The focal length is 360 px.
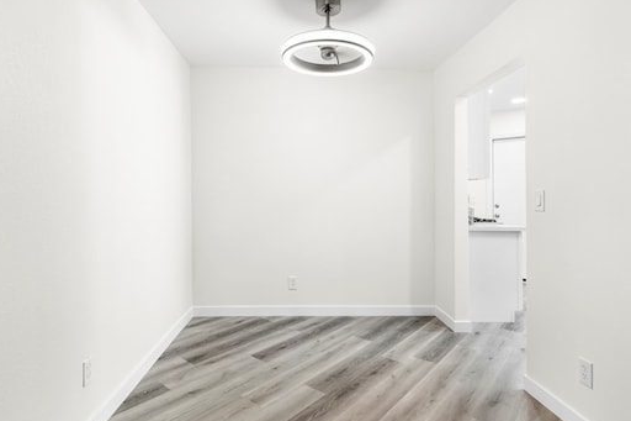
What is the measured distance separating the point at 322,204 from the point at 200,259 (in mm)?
1333

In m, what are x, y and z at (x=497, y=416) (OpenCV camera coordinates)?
(0.96, 1.09, 2.00)

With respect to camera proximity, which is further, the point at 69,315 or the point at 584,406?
the point at 584,406

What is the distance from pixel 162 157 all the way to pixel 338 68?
4.91 feet

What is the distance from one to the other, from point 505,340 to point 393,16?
272 centimetres

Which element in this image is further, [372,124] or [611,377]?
[372,124]

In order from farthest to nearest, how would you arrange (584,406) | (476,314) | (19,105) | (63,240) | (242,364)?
(476,314) > (242,364) > (584,406) > (63,240) > (19,105)

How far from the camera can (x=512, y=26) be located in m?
2.38

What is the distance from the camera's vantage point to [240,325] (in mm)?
3315

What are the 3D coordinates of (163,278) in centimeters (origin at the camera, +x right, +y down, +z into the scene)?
(-117, 52, 271)

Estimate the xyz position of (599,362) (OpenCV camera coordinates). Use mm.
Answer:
(1317, 702, 1758)

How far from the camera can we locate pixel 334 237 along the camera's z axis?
3628 mm

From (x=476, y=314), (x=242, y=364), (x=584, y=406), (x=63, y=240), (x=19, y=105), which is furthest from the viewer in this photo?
(x=476, y=314)

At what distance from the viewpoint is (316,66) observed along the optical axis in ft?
8.89

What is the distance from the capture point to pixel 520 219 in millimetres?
5707

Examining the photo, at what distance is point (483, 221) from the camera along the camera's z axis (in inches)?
156

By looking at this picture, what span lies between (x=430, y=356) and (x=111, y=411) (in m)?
2.12

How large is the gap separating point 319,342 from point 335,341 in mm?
136

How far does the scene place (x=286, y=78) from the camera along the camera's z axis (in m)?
3.53

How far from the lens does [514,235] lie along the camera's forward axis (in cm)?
341

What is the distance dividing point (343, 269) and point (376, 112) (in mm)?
1614

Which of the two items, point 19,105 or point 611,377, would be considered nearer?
point 19,105

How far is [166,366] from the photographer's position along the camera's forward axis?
249cm
